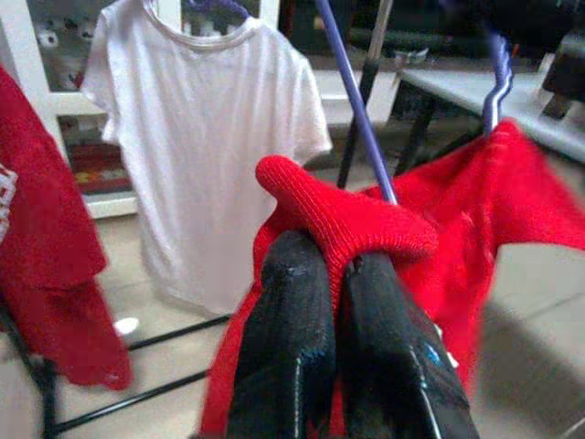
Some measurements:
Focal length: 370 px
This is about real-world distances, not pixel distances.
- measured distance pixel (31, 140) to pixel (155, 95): 23 cm
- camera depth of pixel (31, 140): 42 cm
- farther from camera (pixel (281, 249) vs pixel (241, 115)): pixel (241, 115)
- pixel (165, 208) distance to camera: 70 cm
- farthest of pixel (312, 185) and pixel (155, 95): pixel (155, 95)
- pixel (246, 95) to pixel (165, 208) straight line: 27 cm
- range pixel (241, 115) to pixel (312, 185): 55 cm
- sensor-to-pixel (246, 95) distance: 59 cm
